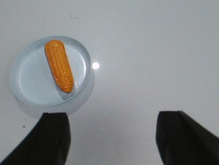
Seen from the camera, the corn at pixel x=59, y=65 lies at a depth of 45.6 cm.
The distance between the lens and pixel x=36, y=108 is 46.4 cm.
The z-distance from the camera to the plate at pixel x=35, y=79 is 49.1 cm.
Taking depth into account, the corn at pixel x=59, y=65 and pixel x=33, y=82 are 8.2 cm apart.
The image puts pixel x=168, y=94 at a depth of 45.8 cm.
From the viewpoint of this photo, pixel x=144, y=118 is 43.9 cm away.
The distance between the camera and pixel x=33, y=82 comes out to 48.8 cm.
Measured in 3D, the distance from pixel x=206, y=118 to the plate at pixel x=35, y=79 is 37.2 cm.
